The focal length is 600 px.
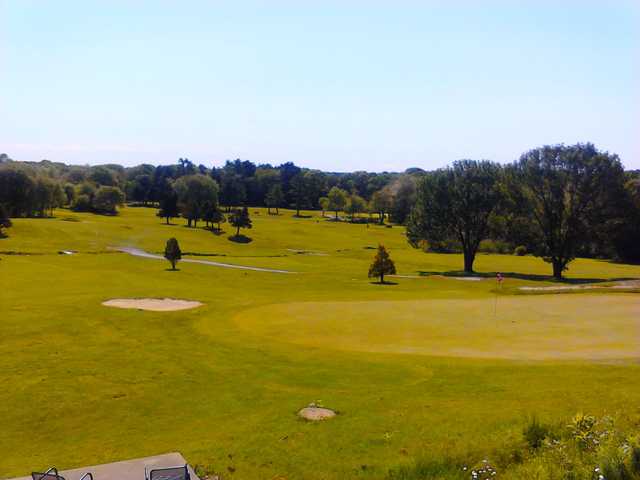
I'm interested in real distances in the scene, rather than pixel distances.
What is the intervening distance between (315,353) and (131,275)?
39.2 meters

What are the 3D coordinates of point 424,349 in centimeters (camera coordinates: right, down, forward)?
(488, 511, 2819)

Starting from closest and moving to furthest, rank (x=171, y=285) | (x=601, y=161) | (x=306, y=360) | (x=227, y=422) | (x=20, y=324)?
(x=227, y=422) → (x=306, y=360) → (x=20, y=324) → (x=171, y=285) → (x=601, y=161)

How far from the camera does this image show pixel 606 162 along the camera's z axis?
6806 cm

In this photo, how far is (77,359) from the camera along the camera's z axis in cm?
2636

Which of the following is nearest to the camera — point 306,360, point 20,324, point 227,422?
point 227,422

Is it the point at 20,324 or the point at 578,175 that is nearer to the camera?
the point at 20,324

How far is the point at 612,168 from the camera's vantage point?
68.2m

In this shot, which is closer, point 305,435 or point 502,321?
point 305,435

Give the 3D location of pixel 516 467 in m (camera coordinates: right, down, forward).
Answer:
(4.46, 5.16, 13.71)

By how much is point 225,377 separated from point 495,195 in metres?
59.7

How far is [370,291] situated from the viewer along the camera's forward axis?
5406cm

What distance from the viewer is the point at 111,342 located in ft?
97.8

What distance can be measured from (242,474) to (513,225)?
225 feet

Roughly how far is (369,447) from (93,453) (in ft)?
24.4

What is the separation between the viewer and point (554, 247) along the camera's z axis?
239ft

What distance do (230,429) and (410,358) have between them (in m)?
10.7

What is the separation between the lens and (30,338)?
1179 inches

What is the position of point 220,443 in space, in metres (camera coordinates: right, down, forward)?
(-2.73, 5.57, 16.55)

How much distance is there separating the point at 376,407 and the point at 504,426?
4417 millimetres

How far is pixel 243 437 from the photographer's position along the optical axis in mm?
16969

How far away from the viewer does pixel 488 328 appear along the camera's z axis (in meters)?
33.0

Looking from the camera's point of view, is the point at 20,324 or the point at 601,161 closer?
the point at 20,324
